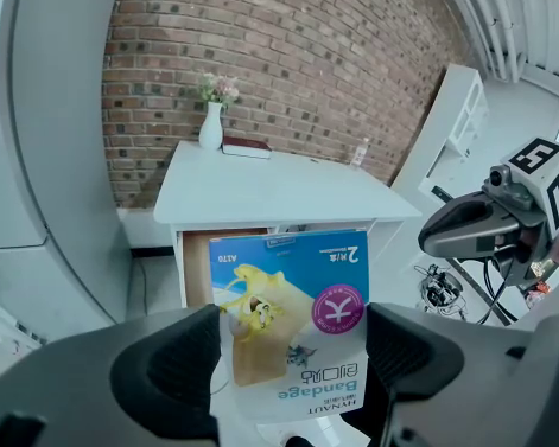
If you measured from the camera, would the flat blue-and-white bandage packet at <293, 317> or the spot at pixel <394, 99> be closer? Use a full sentence. Answer: Comparing how far the flat blue-and-white bandage packet at <293, 317> and the spot at pixel <394, 99> are from the camera, the nearer is the flat blue-and-white bandage packet at <293, 317>.
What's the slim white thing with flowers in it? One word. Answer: Vase
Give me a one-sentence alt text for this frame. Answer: A gripper holds an upside-down box in front of a white desk against a brick wall.
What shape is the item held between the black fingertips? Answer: It's a flat rectangular box.
